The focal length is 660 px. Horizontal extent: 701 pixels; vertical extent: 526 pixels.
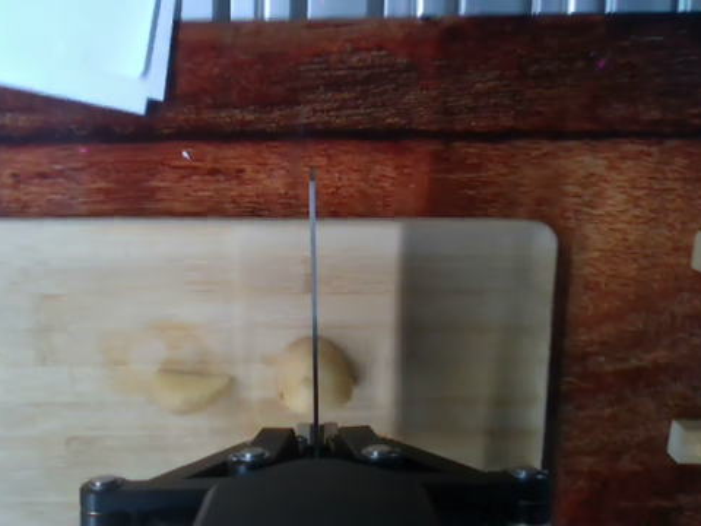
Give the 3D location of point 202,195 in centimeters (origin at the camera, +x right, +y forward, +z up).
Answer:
(-8.0, 35.5, 3.7)

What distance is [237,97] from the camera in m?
0.35

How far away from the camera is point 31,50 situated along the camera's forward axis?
33.4 cm

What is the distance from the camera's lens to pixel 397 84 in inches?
13.80

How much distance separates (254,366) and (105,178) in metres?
0.13

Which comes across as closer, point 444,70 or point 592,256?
point 444,70

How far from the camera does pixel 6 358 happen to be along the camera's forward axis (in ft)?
1.14

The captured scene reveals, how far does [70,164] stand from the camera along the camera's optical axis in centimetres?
34.7

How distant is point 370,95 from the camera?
0.35 metres

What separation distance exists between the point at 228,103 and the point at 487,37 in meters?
0.14

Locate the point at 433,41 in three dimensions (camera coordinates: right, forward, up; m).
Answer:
(0.043, 0.348, 0.116)

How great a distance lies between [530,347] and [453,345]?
42 mm

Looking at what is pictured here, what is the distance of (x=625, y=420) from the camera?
1.295 ft

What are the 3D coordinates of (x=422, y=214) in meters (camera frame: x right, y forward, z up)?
(0.040, 0.365, 0.027)

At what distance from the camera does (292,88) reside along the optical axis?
34.7 cm

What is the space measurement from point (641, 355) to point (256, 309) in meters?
0.22

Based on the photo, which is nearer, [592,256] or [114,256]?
[114,256]

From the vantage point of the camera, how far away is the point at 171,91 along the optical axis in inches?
13.53

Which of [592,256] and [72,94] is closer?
[72,94]

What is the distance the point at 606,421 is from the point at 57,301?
0.32 metres

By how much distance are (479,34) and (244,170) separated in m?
0.14
